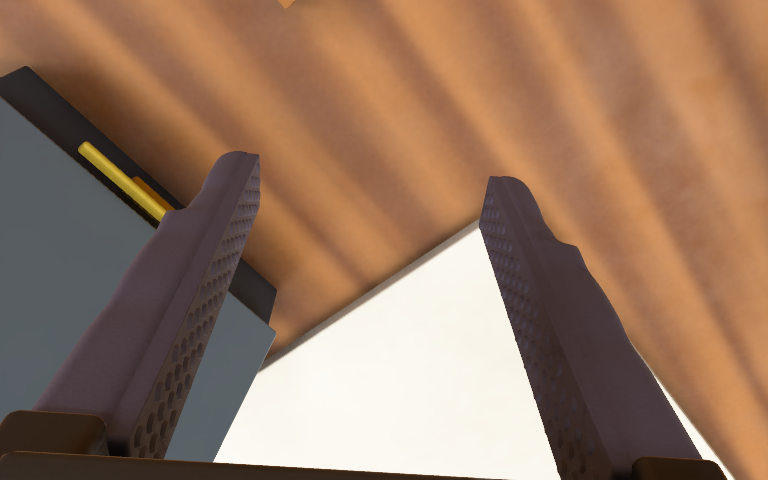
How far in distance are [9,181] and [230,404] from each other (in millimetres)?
153

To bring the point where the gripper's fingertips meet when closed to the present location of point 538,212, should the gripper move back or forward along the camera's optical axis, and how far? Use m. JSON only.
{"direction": "back", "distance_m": 0.019}

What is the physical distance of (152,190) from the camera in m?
0.33

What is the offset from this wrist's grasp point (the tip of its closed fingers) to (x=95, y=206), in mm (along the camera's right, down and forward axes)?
(-143, -3, 123)

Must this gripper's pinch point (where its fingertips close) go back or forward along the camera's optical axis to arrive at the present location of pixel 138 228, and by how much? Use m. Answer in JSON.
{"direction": "forward", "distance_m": 0.137}

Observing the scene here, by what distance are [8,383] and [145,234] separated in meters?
0.10

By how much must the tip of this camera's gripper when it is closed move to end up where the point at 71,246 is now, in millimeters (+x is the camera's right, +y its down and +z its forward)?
(-147, 17, 108)

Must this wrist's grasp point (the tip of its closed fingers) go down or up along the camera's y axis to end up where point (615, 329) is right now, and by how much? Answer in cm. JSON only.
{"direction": "down", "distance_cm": 3.1}

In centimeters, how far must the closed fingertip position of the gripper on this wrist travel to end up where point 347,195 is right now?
19.8

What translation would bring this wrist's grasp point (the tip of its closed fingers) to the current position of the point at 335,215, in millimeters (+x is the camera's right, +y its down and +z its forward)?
(-28, -1, 204)

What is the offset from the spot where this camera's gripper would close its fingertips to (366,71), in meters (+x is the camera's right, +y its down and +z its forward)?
(-0.007, -0.081, 0.156)

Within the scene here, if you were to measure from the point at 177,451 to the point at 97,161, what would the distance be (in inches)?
5.96

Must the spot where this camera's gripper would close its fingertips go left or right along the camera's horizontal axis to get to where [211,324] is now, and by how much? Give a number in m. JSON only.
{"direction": "left", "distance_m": 0.032}

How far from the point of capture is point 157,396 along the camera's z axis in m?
0.09

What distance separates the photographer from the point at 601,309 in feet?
0.36

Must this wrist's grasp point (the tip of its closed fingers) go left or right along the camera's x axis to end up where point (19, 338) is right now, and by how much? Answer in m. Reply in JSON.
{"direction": "left", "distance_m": 0.153}

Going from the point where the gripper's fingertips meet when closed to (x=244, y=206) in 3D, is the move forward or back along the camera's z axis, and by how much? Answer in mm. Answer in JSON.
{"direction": "back", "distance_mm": 27}

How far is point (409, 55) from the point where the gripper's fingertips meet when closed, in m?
0.18

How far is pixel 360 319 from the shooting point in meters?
0.40

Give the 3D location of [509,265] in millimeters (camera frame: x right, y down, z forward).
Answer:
(29, 6, 135)
